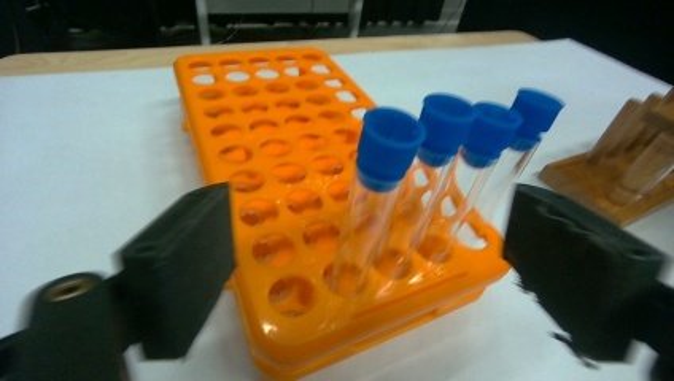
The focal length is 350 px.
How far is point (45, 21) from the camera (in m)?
1.36
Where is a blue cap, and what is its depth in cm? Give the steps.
Pixel: (395, 134)
Endpoints: (381, 190), (398, 109)
Size in pixels = sqrt((398 - 381)^2 + (190 - 109)^2) = 83 px
Real size: about 2.2 cm
Depth = focal length * real size / size in pixels = 350 * 2.2 / 83 = 9.3 cm
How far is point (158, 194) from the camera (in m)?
0.22
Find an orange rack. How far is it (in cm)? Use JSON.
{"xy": [274, 105], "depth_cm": 22.9}
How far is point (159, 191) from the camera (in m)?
0.23
